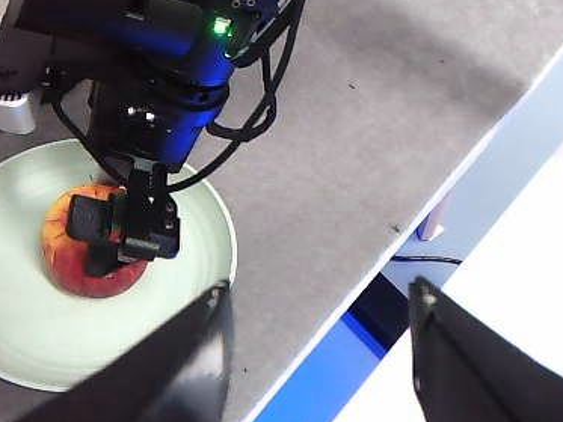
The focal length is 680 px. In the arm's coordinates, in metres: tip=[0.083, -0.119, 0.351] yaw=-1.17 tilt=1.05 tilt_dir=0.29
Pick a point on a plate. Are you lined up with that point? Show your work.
Plate: pixel (9, 314)
Where the gripper would land if lowered straight down: below the image
Error right in the image ≈ -0.148 m
Error up in the image ≈ 0.161 m
Image right, in the arm's axes = (cos(yaw), sin(yaw)) = (cos(-1.17), sin(-1.17)) = (0.390, -0.921)
Image up, in the arm's axes = (-sin(yaw), cos(yaw)) = (0.921, 0.390)
Move = error right × image right + error up × image up = -0.148 × (0.390, -0.921) + 0.161 × (0.921, 0.390) = (0.091, 0.199) m
Goal = tip + move = (0.083, -0.119) + (0.091, 0.199) = (0.174, 0.080) m
Length of the move = √(0.091² + 0.199²) = 0.219 m
Lined up (within 0.02 m)? 0.219 ≥ 0.02, so no
